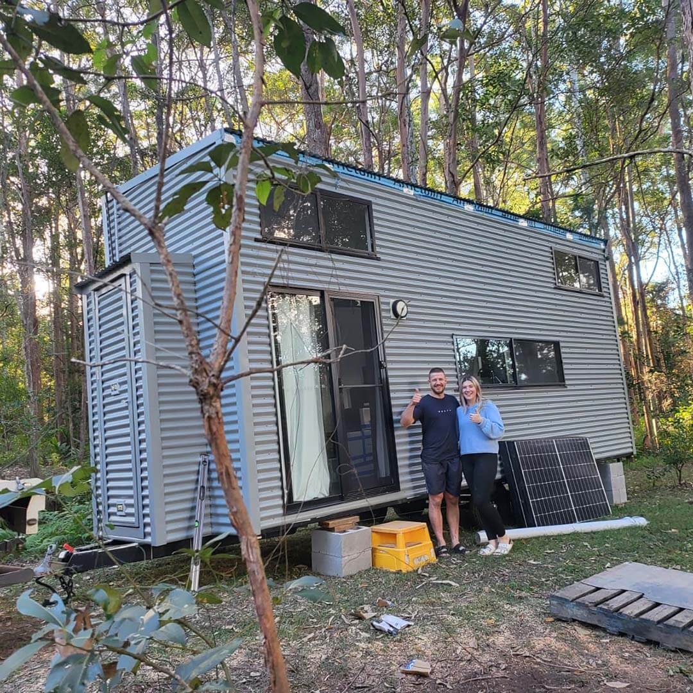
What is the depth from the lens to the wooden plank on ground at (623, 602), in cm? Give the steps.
Edge pixels: (600, 607), (642, 594)
Real span across the view ≈ 25.8 cm
Span in pixels = √((642 − 600)² + (607 − 594)²) = 44 px
Focal length ≈ 630 px
Depth = focal length × real span / span in pixels = 630 × 25.8 / 44 = 369.4 cm
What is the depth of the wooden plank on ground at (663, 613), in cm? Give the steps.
Edge pixels: (641, 618), (680, 610)
Real span across the view ≈ 21.6 cm
Span in pixels = √((680 − 641)² + (618 − 610)²) = 40 px
Depth = focal length × real span / span in pixels = 630 × 21.6 / 40 = 340.2 cm
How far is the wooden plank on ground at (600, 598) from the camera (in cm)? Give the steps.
Edge pixels: (576, 602), (623, 591)
Real span across the view ≈ 28.9 cm
Span in pixels = √((623 − 576)² + (602 − 591)²) = 48 px
Depth = focal length × real span / span in pixels = 630 × 28.9 / 48 = 379.3 cm
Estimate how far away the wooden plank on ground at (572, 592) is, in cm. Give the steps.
Edge pixels: (553, 594), (596, 588)
Real span across the view ≈ 27.1 cm
Span in pixels = √((596 − 553)² + (594 − 588)²) = 43 px
Depth = focal length × real span / span in pixels = 630 × 27.1 / 43 = 397.0 cm
